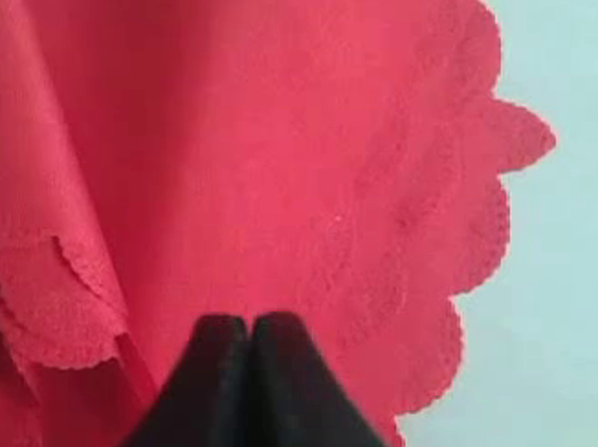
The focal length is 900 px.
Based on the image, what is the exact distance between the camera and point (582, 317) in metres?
0.28

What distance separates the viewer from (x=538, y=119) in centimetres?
26.8

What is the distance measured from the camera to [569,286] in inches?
10.94

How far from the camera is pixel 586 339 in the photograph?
279mm

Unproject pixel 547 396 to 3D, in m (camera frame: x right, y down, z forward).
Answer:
(0.073, 0.050, 0.280)

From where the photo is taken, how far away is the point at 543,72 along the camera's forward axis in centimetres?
27.2

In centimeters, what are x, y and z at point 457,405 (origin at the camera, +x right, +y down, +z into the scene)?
(4.6, 5.3, 27.8)

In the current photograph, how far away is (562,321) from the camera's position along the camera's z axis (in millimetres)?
279

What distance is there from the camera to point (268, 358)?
10.3cm

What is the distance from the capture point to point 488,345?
0.911ft

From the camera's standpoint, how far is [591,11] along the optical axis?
0.892 feet
